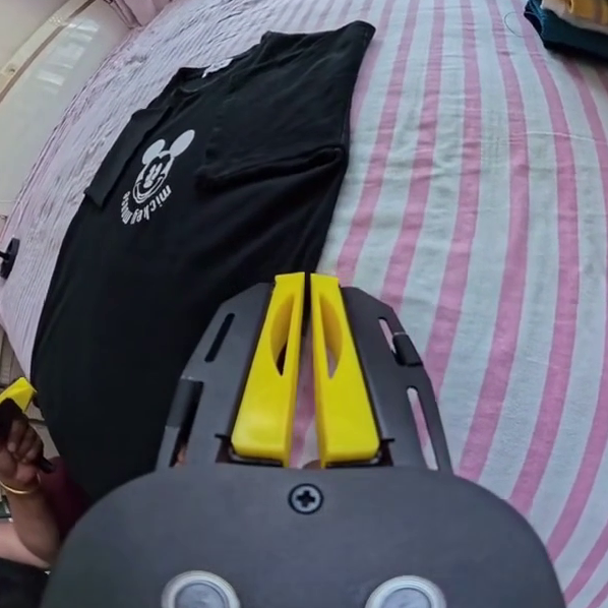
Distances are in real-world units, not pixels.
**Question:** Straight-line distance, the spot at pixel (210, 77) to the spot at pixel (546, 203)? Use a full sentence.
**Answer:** Measured in 3D, the distance from the spot at pixel (210, 77) to the spot at pixel (546, 203) is 0.414 m.

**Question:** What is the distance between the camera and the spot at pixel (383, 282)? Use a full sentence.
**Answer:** The distance from the camera to the spot at pixel (383, 282) is 0.147 m.

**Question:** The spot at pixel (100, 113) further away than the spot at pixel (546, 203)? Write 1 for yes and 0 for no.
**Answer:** 1

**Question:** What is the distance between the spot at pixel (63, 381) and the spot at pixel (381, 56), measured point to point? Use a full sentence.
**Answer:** Measured point to point, the spot at pixel (63, 381) and the spot at pixel (381, 56) are 0.507 m apart.

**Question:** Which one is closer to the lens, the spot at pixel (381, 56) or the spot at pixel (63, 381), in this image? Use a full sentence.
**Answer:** Depth-wise, of the spot at pixel (381, 56) and the spot at pixel (63, 381), the nearer is the spot at pixel (381, 56).

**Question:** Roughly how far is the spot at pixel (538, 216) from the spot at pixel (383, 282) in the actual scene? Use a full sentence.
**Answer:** The distance of the spot at pixel (538, 216) from the spot at pixel (383, 282) is about 0.094 m.

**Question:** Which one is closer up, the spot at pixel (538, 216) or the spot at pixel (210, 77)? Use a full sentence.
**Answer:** In the depth comparison of the spot at pixel (538, 216) and the spot at pixel (210, 77), the closer one is the spot at pixel (538, 216).

